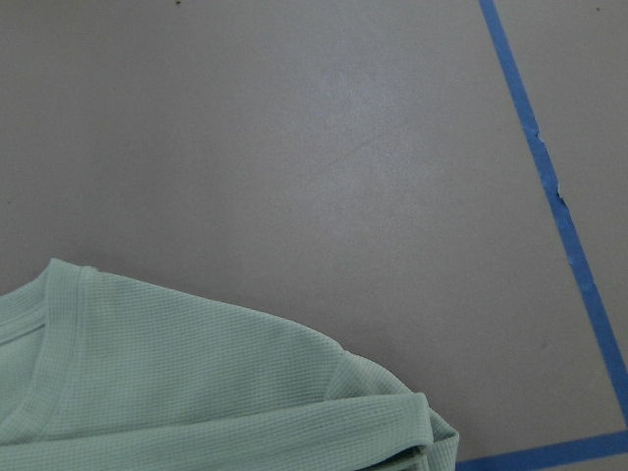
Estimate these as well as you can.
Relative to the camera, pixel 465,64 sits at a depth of 30.3cm.
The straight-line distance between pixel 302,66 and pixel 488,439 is 24.8cm.
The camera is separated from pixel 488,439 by 22.8cm.
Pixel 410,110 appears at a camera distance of 29.2cm.
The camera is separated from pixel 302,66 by 30.5cm.
